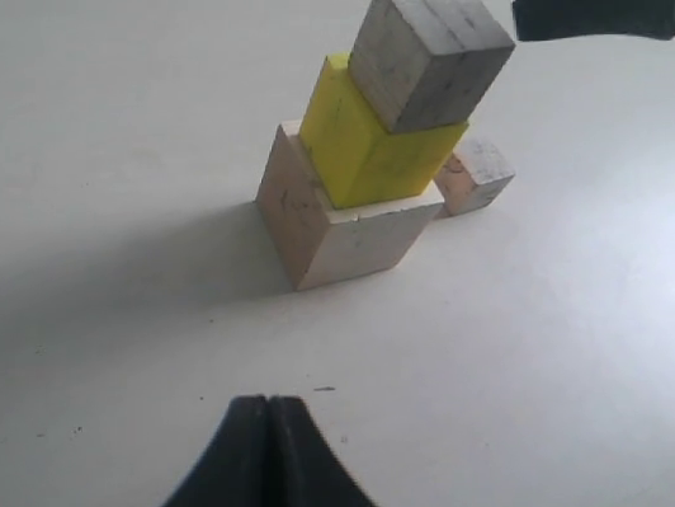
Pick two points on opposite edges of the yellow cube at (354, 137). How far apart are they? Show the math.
Real size ~ 8.0 cm
Endpoints: (308, 110), (429, 180)
Size in pixels = sqrt((429 - 308)**2 + (180 - 110)**2) = 140 px
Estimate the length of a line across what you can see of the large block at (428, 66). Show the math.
Real size ~ 7.3 cm
Endpoints: (350, 66), (501, 66)
Size in pixels = 501 - 350 = 151 px
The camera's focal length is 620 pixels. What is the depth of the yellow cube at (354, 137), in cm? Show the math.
Depth = focal length * real size / size in pixels = 620 * 8.0 / 140 = 35.4 cm
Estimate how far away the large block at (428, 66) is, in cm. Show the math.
Depth = focal length * real size / size in pixels = 620 * 7.3 / 151 = 30.0 cm
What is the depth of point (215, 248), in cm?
42.2
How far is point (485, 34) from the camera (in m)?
0.284
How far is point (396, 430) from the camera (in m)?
0.382
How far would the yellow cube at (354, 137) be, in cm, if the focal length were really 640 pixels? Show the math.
Depth = focal length * real size / size in pixels = 640 * 8.0 / 140 = 36.6 cm
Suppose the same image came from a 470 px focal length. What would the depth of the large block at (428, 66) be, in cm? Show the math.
Depth = focal length * real size / size in pixels = 470 * 7.3 / 151 = 22.7 cm
